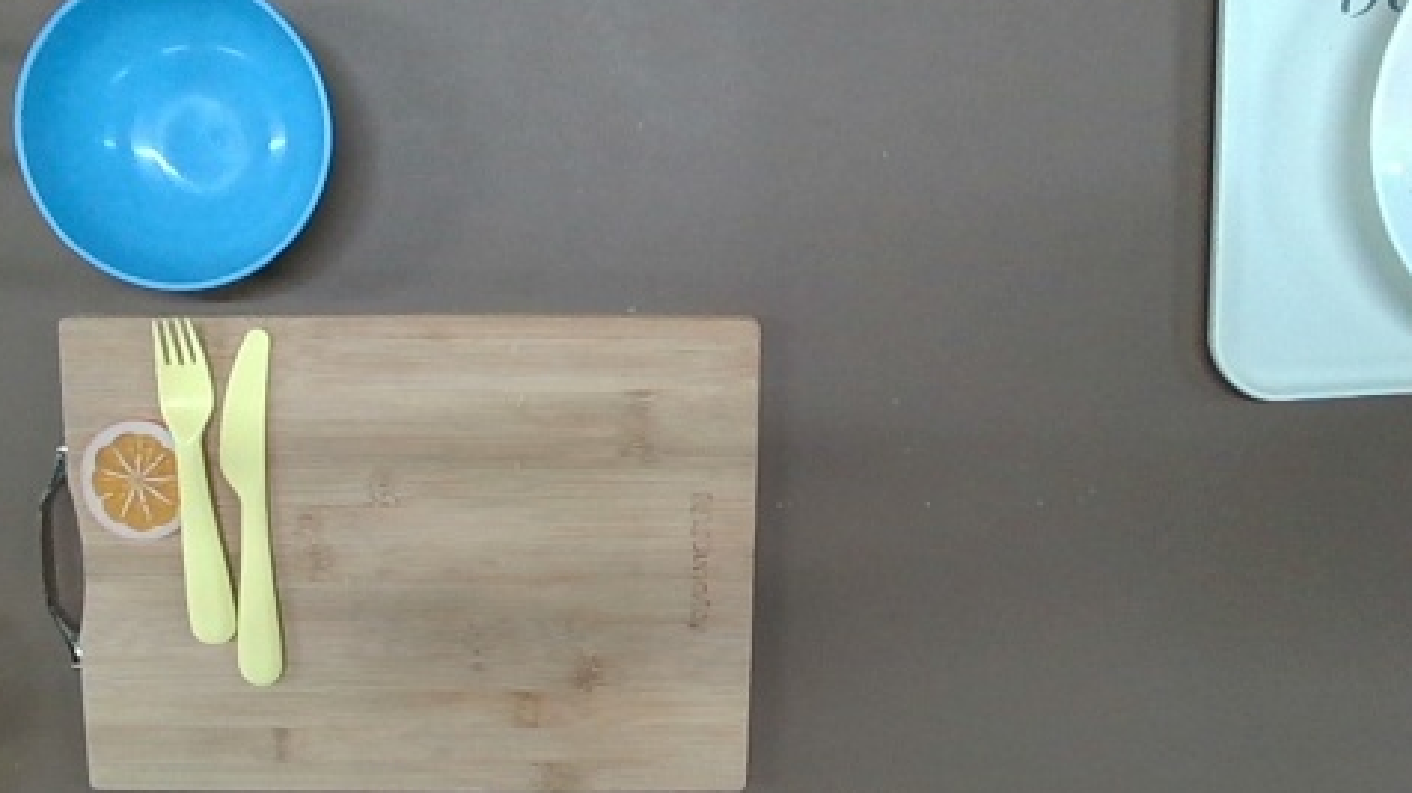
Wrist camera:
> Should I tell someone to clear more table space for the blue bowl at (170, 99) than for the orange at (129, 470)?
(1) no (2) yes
2
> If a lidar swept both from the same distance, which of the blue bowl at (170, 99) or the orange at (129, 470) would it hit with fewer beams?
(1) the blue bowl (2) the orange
2
